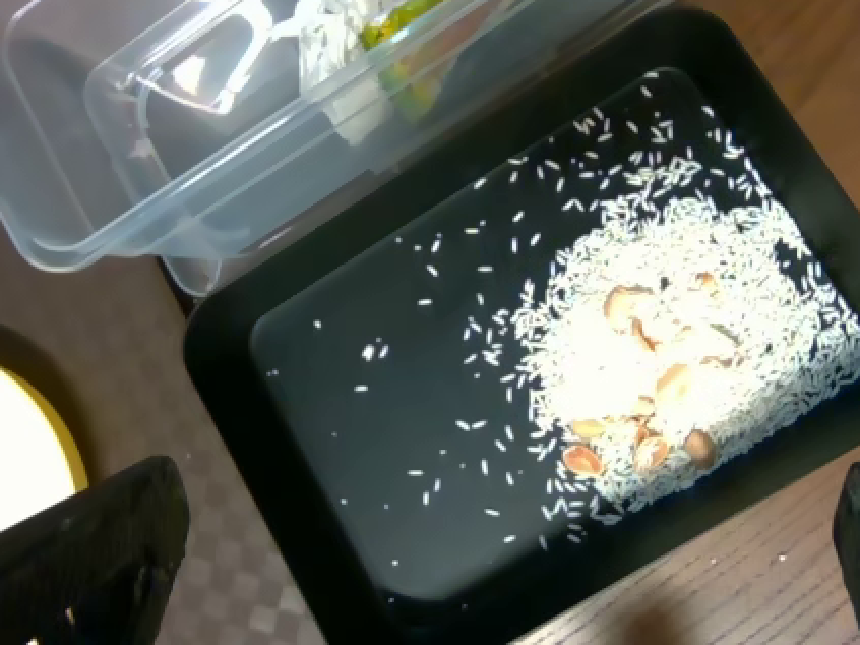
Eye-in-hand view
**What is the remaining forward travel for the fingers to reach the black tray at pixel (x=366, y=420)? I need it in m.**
0.183 m ahead.

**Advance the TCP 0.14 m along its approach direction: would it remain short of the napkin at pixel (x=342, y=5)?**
yes

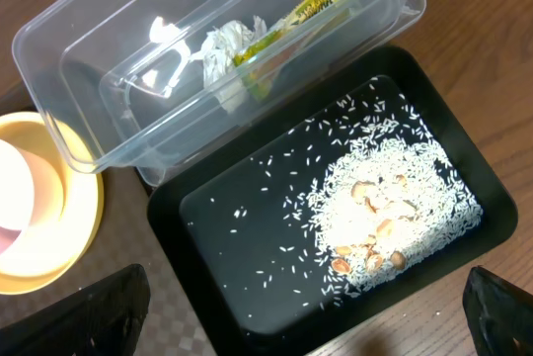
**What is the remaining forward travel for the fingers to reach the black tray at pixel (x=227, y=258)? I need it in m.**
0.178 m ahead.

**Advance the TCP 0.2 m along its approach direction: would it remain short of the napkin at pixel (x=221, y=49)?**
yes

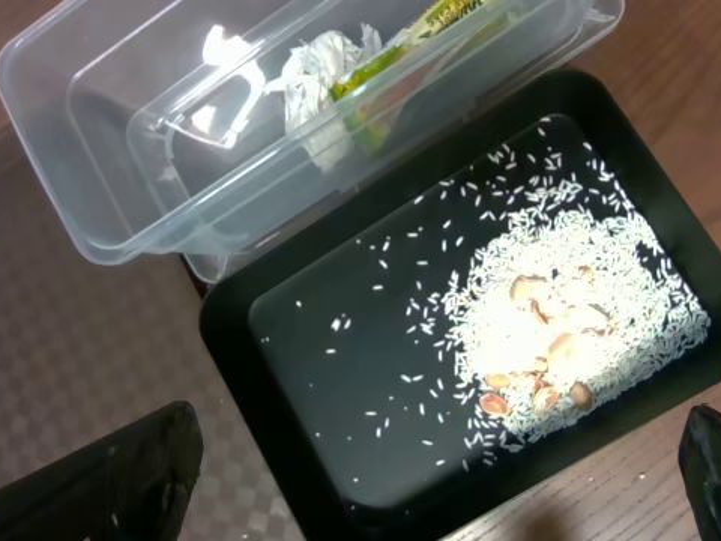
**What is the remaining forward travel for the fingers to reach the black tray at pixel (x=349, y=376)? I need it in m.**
0.181 m ahead.

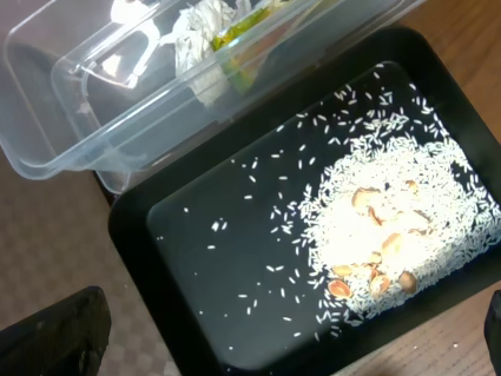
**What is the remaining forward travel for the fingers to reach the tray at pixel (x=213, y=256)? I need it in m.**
0.187 m ahead.

